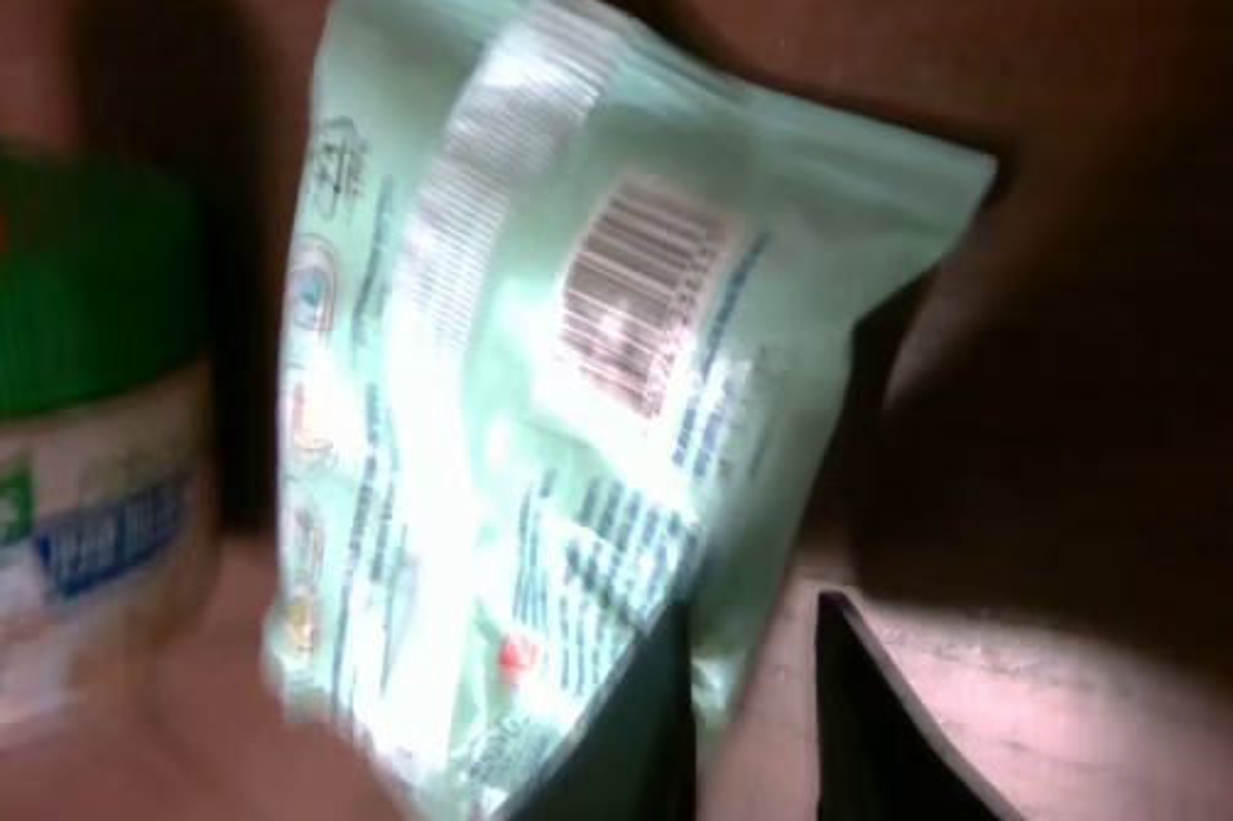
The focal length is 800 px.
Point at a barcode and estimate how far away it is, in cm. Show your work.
Pixel: (643, 261)
Opposite edges: (594, 384), (679, 193)
Size in the image = √((679 - 594)² + (384 - 193)²) = 209 px
Actual size ≈ 2.2 cm
Distance = focal length × actual size / size in the image = 800 × 2.2 / 209 = 8.4 cm
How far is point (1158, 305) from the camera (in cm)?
7.7
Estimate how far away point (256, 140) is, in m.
0.13
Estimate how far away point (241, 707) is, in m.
0.19
